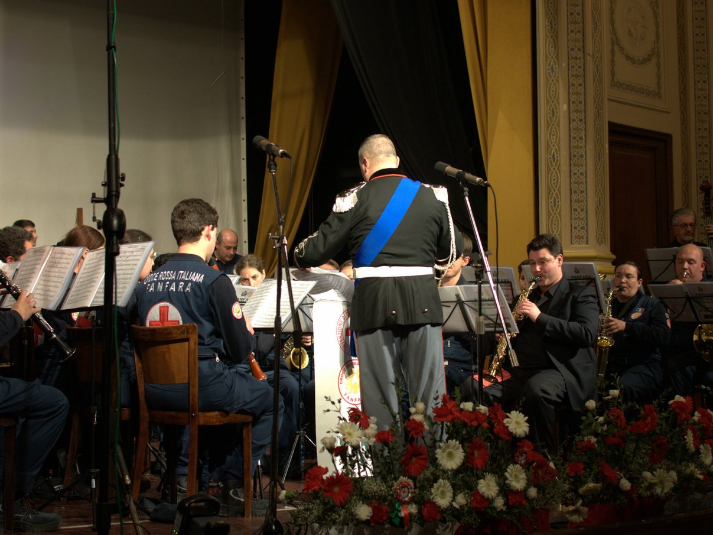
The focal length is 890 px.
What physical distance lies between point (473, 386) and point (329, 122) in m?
4.57

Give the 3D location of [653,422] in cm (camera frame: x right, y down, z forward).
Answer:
(125, 65, 372)

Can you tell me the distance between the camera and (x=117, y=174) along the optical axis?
9.65 feet

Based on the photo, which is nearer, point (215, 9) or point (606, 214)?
point (606, 214)

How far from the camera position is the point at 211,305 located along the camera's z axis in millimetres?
4250

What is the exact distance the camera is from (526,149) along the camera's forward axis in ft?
24.4

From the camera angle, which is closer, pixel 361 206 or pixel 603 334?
pixel 361 206

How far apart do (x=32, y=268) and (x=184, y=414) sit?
38.0 inches

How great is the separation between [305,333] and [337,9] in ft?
10.1

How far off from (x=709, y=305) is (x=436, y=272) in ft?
5.80

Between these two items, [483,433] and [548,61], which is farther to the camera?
[548,61]

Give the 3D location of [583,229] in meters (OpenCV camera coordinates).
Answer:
(1.92, -0.32, 7.49)

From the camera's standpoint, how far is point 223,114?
9004 millimetres

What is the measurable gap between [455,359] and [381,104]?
7.66 ft

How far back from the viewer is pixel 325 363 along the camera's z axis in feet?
15.0

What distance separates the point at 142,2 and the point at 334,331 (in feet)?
17.1

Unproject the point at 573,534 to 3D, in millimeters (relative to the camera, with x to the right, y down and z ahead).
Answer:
(832, 1022, 3389)

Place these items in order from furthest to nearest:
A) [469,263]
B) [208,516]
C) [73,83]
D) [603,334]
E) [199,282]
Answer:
[73,83] → [469,263] → [603,334] → [199,282] → [208,516]

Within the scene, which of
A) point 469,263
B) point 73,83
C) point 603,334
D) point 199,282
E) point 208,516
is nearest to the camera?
point 208,516

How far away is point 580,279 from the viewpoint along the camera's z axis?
5744 millimetres

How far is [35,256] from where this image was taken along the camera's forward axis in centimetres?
418

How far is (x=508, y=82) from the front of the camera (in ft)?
24.5

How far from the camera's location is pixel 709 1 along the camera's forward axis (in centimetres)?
902
